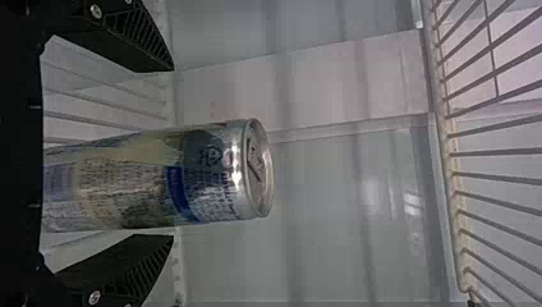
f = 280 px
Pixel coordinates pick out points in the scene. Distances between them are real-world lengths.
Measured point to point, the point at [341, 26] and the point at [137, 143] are 25.2 cm apart.
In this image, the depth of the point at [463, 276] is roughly 24.7 cm.
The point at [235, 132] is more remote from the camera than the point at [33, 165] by 4.7 cm.
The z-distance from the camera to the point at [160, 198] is 12.8 cm.
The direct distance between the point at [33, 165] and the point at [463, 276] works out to 31.1 cm.
